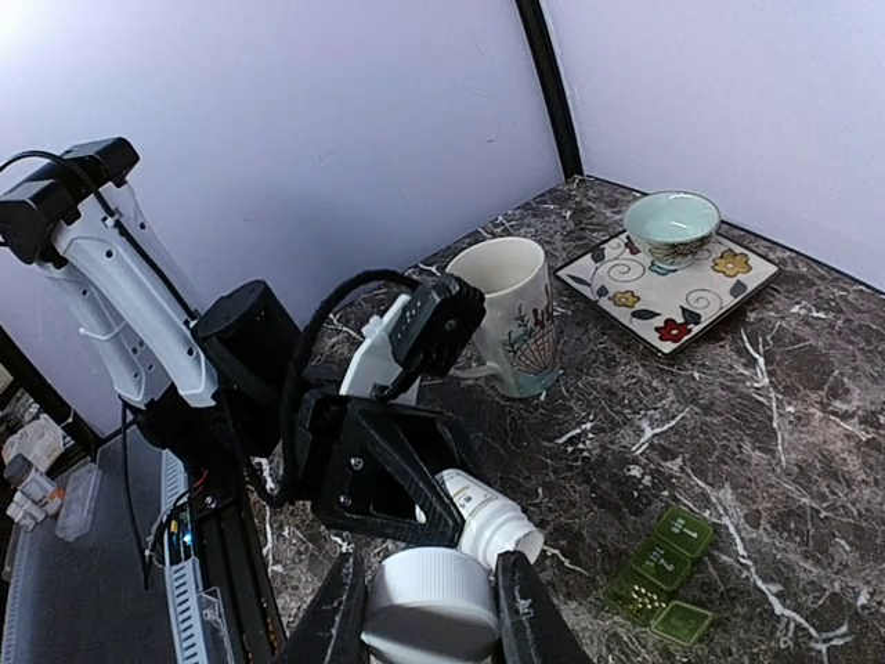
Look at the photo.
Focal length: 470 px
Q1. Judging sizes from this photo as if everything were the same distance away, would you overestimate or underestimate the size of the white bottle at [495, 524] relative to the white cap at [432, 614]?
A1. underestimate

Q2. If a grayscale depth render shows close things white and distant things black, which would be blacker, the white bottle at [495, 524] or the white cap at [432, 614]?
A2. the white bottle

